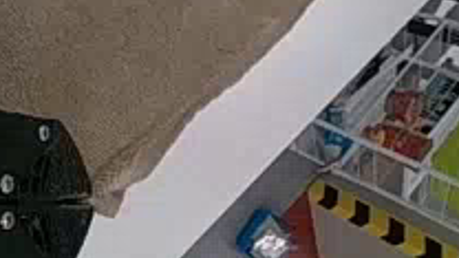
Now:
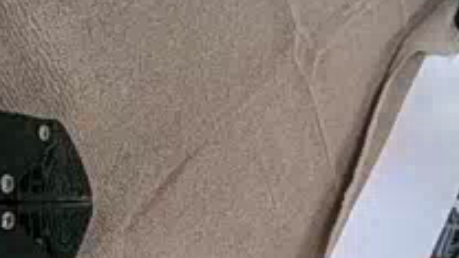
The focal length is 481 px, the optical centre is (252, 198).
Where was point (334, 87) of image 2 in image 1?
out of view
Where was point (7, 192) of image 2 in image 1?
on the gripper
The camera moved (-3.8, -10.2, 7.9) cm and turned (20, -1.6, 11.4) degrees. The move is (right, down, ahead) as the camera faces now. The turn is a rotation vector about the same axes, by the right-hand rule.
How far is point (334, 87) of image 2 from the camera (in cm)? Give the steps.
In image 1: out of view, so can't triangulate
Depth by eye: about 40.1 cm
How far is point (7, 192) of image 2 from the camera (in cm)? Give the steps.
In image 1: it moves with the camera, so can't triangulate
Depth by eye: about 16.1 cm
